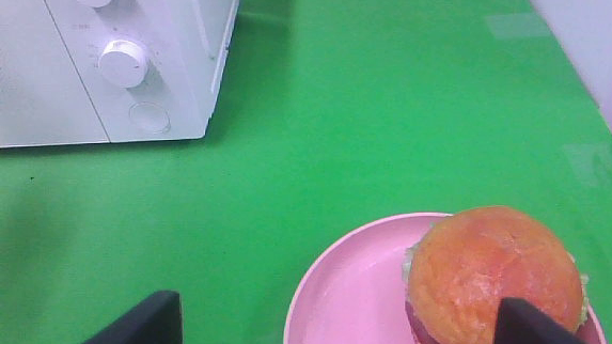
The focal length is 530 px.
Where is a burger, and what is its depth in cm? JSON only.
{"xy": [492, 288], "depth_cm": 29.4}
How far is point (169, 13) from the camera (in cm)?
42.4
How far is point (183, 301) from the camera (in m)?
0.409
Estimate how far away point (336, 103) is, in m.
0.565
